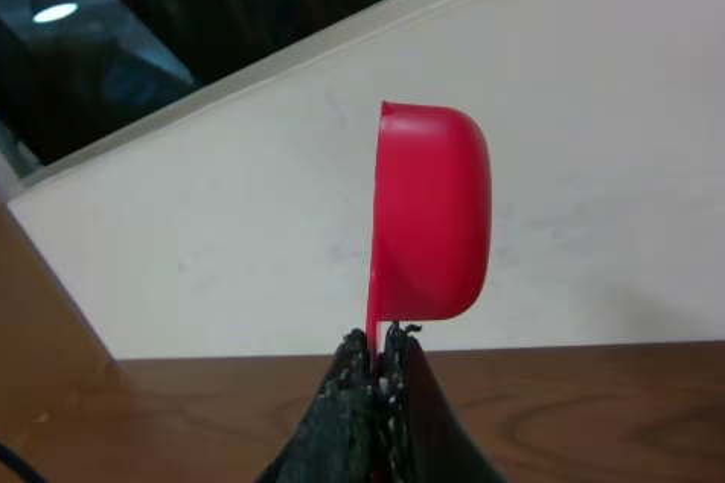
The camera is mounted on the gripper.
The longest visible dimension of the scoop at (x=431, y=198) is 1.7 in.
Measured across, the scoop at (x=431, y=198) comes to 0.9 in.
